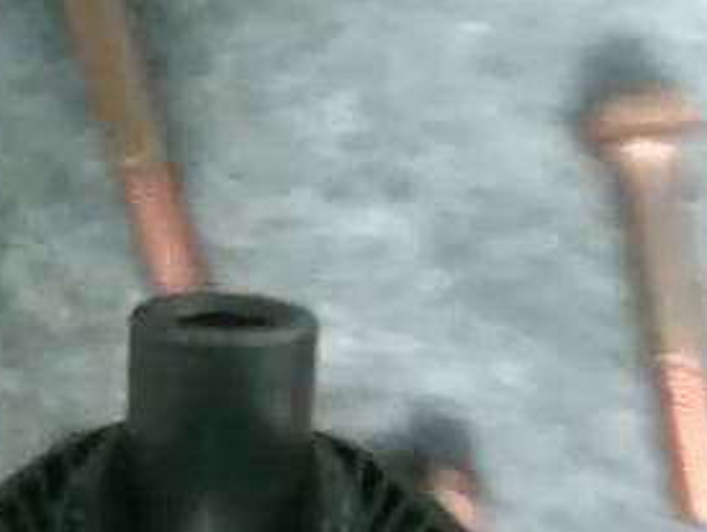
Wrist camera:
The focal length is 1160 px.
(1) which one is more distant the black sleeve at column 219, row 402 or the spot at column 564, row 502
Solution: The spot at column 564, row 502.
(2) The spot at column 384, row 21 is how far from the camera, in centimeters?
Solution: 20.0 cm.
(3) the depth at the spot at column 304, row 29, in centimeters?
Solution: 19.9 cm.
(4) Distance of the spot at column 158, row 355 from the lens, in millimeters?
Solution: 115 mm.
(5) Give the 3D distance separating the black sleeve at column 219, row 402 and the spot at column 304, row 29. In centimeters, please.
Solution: 10.2 cm.
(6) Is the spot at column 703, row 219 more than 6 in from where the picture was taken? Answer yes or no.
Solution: Yes.
